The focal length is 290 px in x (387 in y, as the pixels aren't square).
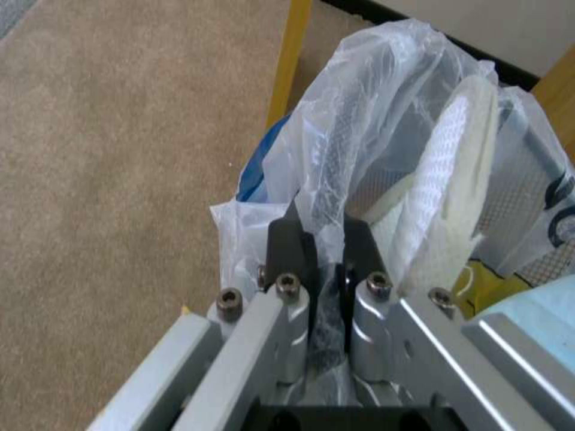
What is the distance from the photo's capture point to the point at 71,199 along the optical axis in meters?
0.480

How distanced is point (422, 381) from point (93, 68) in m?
0.734

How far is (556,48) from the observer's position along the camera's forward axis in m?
0.901

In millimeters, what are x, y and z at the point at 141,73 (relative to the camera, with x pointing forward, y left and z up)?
(628, 314, 232)

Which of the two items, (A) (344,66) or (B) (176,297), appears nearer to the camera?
(A) (344,66)

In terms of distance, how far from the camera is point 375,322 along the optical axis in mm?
91

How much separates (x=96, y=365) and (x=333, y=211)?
1.396ft

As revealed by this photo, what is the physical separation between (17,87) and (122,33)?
22.2 centimetres

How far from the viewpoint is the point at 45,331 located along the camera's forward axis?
39.8cm

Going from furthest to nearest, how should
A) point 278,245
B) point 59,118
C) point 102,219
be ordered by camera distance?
1. point 59,118
2. point 102,219
3. point 278,245

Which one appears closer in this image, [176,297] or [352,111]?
[352,111]

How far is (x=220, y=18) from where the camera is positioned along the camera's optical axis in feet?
2.543

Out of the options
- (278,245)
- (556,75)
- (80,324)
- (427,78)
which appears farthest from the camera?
(556,75)

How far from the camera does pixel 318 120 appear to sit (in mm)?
121

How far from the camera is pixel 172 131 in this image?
0.585 m

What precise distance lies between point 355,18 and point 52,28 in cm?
80.8

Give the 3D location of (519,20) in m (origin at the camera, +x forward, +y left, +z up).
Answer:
(0.871, -0.700, 0.443)

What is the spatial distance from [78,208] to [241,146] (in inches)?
11.79

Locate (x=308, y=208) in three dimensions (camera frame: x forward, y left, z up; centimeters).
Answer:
(11.7, -0.9, 0.3)

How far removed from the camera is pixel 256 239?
0.146 m

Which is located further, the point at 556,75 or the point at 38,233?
the point at 556,75

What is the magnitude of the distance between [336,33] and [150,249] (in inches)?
27.77

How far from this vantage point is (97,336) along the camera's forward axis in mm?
410
